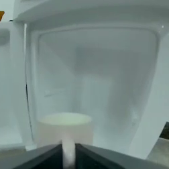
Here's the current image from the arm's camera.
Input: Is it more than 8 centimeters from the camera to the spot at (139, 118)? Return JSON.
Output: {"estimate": true}
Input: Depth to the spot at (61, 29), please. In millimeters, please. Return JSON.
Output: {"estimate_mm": 172}
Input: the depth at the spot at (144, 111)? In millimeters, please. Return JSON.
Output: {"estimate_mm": 139}
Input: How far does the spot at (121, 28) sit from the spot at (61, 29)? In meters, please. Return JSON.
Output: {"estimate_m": 0.102}
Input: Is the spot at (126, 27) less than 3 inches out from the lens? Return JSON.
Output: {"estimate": false}
